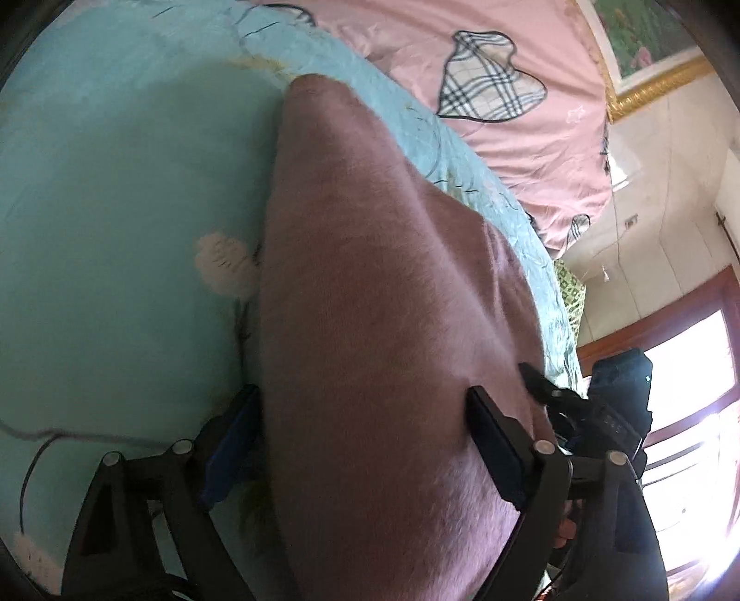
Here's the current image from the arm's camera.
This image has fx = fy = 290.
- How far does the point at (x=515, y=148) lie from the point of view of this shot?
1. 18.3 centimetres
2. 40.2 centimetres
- 2
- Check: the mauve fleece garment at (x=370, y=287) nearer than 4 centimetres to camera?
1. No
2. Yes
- 1
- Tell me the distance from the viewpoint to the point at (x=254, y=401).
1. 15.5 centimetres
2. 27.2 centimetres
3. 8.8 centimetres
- 3
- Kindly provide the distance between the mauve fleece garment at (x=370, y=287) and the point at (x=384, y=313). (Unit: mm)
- 10 millimetres
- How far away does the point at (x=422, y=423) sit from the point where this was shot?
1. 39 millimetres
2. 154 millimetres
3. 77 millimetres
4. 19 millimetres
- 3
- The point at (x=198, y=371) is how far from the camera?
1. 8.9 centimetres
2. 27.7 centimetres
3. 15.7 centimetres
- 1
